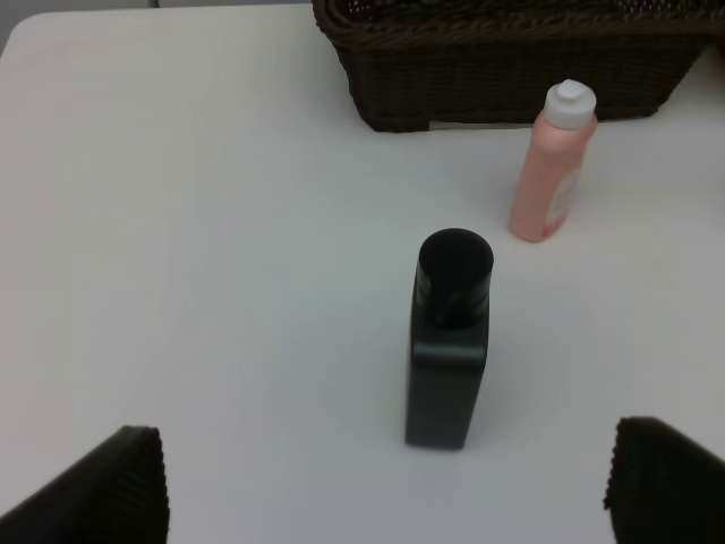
Scanning the gripper left-to-right across the camera view, does it line up with the bottle at (564, 127) before or after crossing where it is now?
after
After spinning the image half a turn, is the bottle at (564, 127) on the right-hand side?
no
